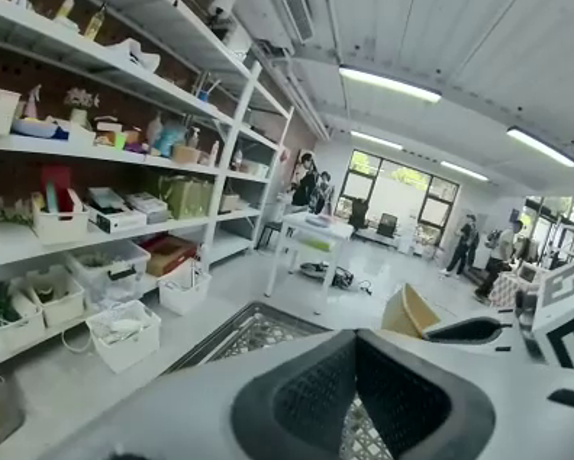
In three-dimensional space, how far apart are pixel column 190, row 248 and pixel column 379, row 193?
411cm
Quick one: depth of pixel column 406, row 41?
162cm
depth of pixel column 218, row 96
231cm
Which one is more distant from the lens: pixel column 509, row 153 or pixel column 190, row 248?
pixel column 509, row 153
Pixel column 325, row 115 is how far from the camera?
447cm
